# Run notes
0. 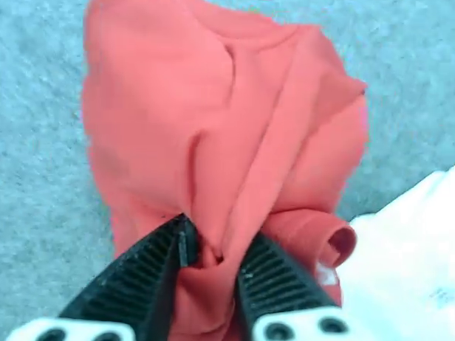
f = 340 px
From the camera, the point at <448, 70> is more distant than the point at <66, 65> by five centimetres.
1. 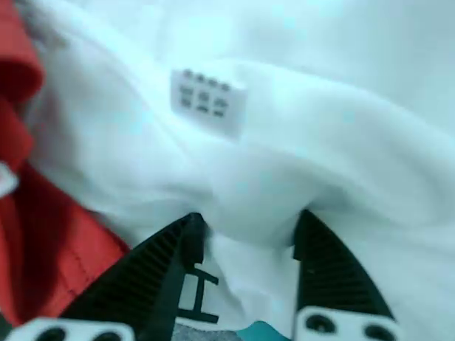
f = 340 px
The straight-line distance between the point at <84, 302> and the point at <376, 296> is seven centimetres.
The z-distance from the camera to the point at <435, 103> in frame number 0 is twenty-five centimetres.
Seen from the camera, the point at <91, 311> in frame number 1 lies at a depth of eight centimetres.
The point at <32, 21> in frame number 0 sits twenty centimetres from the camera.
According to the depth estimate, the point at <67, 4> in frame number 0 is twenty centimetres from the camera.
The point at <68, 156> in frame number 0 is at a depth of twenty centimetres.
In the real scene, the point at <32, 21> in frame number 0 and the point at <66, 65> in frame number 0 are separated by three centimetres, point to point.
